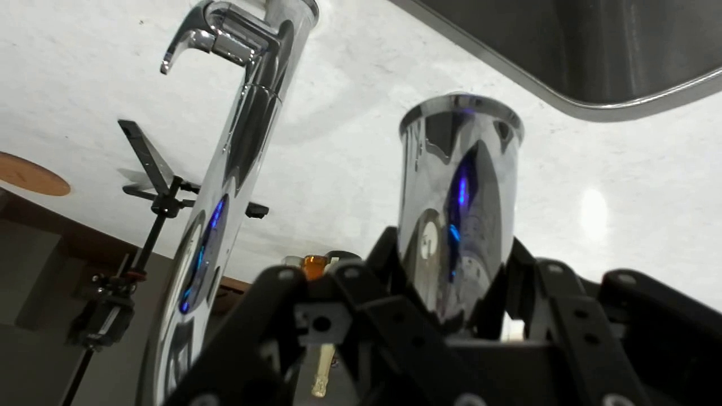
A string stretched from point column 678, row 296 to point column 15, row 273 would measure 234.4 inches.
Of point column 678, row 296 and point column 223, row 157, the more distant from the viewpoint is point column 223, row 157.
Between point column 209, row 25 and point column 15, row 273, the object deeper in the scene is point column 15, row 273.
In camera coordinates, point column 311, row 289 has a depth of 4.5 inches.
The segment joining point column 209, row 25 and point column 101, row 304 has a length of 22.1 inches.
Between point column 701, row 149 and point column 101, row 304, the one more in the foreground is point column 701, row 149.
